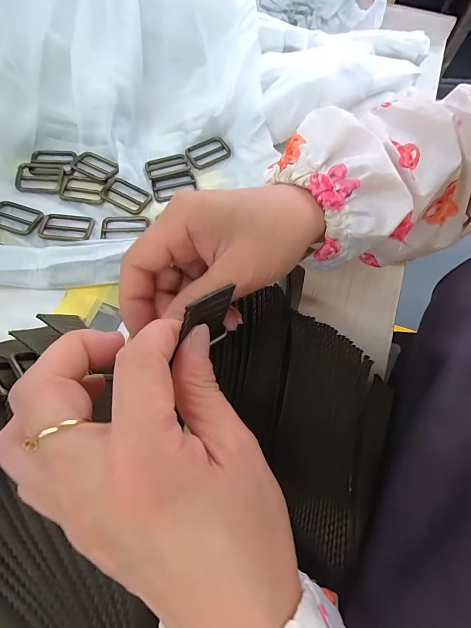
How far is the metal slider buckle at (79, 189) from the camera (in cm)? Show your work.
Endpoints: (59, 192), (104, 199)
Real span ~ 4.4 cm
Span in pixels = sqrt((104 - 59)**2 + (199 - 192)**2) = 46 px
Focal length ~ 310 px
Distance = focal length * real span / span in pixels = 310 * 4.4 / 46 = 29.7 cm
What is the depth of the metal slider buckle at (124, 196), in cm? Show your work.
Endpoints: (105, 185), (147, 206)
Real span ~ 4.5 cm
Span in pixels = sqrt((147 - 105)**2 + (206 - 185)**2) = 47 px
Distance = focal length * real span / span in pixels = 310 * 4.5 / 47 = 29.7 cm
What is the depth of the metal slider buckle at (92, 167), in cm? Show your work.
Endpoints: (75, 158), (115, 175)
Real span ~ 4.3 cm
Span in pixels = sqrt((115 - 75)**2 + (175 - 158)**2) = 43 px
Distance = focal length * real span / span in pixels = 310 * 4.3 / 43 = 31.0 cm
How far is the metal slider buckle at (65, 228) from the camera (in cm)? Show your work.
Endpoints: (38, 226), (92, 230)
Real span ~ 4.8 cm
Span in pixels = sqrt((92 - 38)**2 + (230 - 226)**2) = 54 px
Distance = focal length * real span / span in pixels = 310 * 4.8 / 54 = 27.6 cm
